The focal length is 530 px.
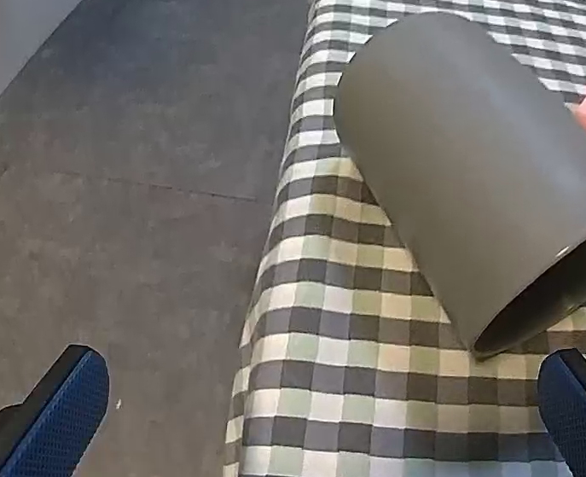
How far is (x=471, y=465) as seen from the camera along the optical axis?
0.145 metres

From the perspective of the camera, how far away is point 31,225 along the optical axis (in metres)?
0.841

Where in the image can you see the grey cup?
(478,174)

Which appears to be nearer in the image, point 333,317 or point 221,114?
point 333,317

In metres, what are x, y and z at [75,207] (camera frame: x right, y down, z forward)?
(-0.379, -0.049, 0.860)

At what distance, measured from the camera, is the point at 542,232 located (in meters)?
0.116

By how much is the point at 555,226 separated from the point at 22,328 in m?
0.795

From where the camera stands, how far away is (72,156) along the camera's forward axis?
0.930m

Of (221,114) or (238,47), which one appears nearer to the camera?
(221,114)

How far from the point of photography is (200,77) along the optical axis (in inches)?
41.29

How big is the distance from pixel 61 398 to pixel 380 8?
0.880 ft

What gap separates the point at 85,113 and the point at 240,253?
1.580ft

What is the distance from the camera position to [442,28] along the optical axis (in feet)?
0.519

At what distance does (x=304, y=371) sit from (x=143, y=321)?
0.621 m

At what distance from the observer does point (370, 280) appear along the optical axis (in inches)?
7.22

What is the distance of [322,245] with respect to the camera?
0.628ft

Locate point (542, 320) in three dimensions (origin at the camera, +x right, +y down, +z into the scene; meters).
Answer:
(0.087, 0.030, 0.168)

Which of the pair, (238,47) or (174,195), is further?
(238,47)
